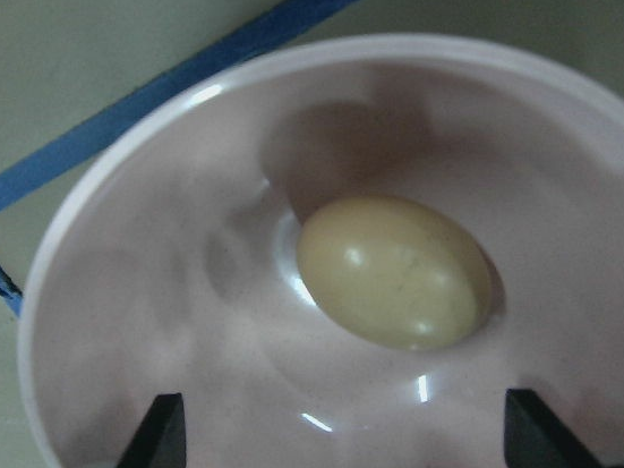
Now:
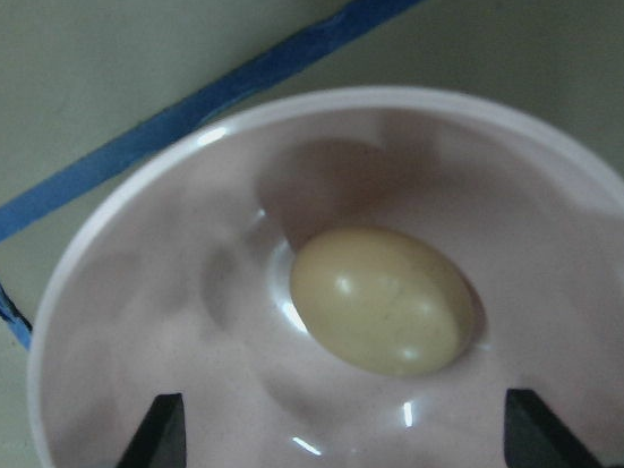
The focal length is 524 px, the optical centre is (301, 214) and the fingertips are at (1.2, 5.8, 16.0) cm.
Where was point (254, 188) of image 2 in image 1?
[256, 156]
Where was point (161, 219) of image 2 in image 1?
[161, 188]
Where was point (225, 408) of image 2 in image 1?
[231, 384]
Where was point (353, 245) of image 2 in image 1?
[364, 213]
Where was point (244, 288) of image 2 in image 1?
[249, 261]
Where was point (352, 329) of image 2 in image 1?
[364, 301]
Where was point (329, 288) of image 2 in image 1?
[339, 259]
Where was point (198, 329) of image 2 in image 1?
[202, 303]
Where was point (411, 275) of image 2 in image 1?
[425, 246]
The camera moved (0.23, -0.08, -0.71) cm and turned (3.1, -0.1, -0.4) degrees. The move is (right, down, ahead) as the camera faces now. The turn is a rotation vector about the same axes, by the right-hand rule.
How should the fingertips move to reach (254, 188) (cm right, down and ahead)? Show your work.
Match in image 1: (256, 156)
Lens distortion: small
Corrected for the turn = (256, 156) rotated by (-3.1, 0.1, 0.4) degrees = (257, 184)
Parallax in y = 184 − 188 = -4 px, too small to triangulate
Depth ≈ 16.6 cm
Right of the camera = (x − centre x) × depth ÷ focal length = (254 − 301) × 16.6 ÷ 524 = -1.5 cm
Down from the camera = (y − centre y) × depth ÷ focal length = (188 − 214) × 16.6 ÷ 524 = -0.8 cm
Offset = (right, down, depth) − fingertips = (-1.5, -0.8, 16.6) − (1.2, 5.8, 16.0) = (-2.7, -6.6, 0.6) cm
Between the fingers? no
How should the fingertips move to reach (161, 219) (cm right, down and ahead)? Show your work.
Match in image 1: (161, 188)
Lens distortion: small
Corrected for the turn = (161, 188) rotated by (-3.1, 0.1, 0.4) degrees = (162, 215)
Parallax in y = 215 − 219 = -4 px, too small to triangulate
Depth ≈ 15.5 cm
Right of the camera = (x − centre x) × depth ÷ focal length = (161 − 301) × 15.5 ÷ 524 = -4.1 cm
Down from the camera = (y − centre y) × depth ÷ focal length = (219 − 214) × 15.5 ÷ 524 = 0.1 cm
Offset = (right, down, depth) − fingertips = (-4.1, 0.1, 15.5) − (1.2, 5.8, 16.0) = (-5.3, -5.7, -0.5) cm
Between the fingers? no
